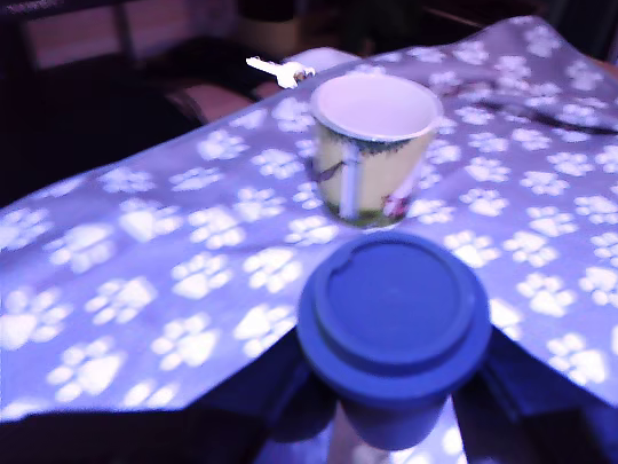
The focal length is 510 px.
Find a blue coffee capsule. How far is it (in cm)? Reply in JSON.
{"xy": [394, 315], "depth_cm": 9.4}
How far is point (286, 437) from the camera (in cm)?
8.0
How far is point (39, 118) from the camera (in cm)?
40.8
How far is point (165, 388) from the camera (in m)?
0.254
